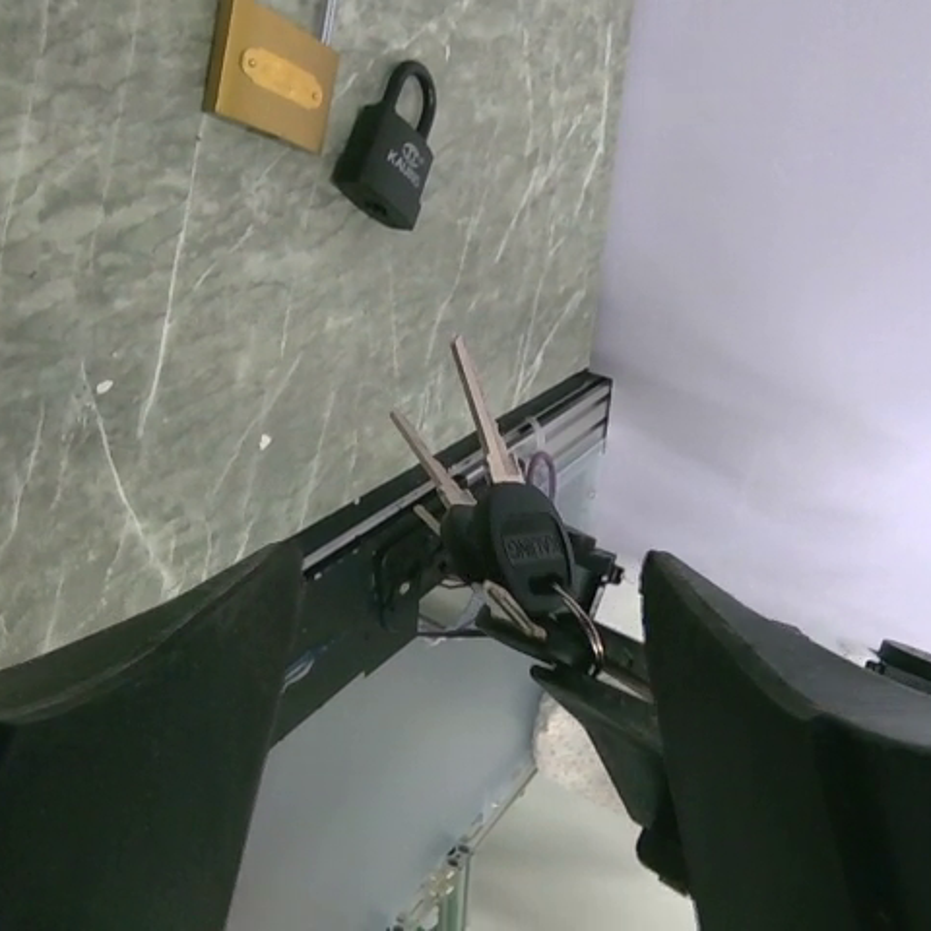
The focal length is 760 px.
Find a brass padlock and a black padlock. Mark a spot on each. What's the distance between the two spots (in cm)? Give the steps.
Brass padlock: pixel (272, 72), depth ≈ 34.9 cm
Black padlock: pixel (383, 165), depth ≈ 41.5 cm
Offset in the image plane ≈ 4.5 cm
Depth offset = 41.5 - 34.9 = 6.6 cm
Straight-line distance = √(offset in the image plane² + depth offset²) = √(4.5² + 6.6²) = 8.0 cm
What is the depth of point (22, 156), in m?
0.287
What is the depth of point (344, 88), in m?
0.408
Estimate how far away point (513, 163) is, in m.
0.563
